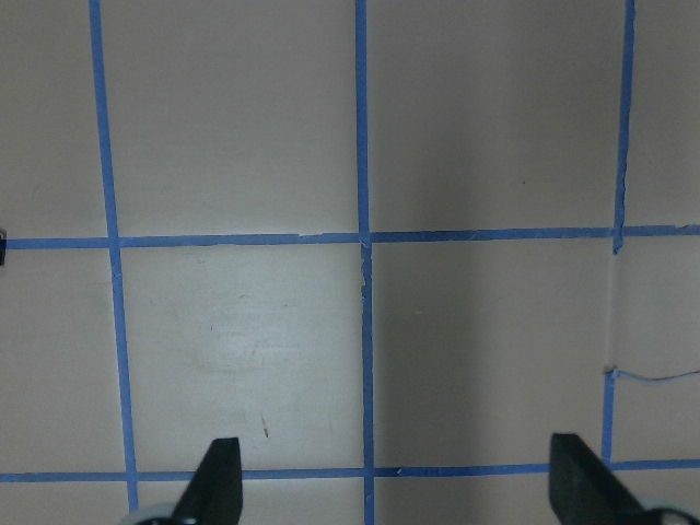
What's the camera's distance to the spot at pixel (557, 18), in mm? Approx. 459 mm.
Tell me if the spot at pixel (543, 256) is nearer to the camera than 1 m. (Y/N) Y.
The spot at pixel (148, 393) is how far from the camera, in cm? Approx. 50.5 cm.
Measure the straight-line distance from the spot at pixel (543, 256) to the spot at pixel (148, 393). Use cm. Approx. 41.0 cm.
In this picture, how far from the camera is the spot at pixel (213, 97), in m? Approx. 0.468 m.
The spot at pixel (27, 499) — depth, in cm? Approx. 51.9 cm.
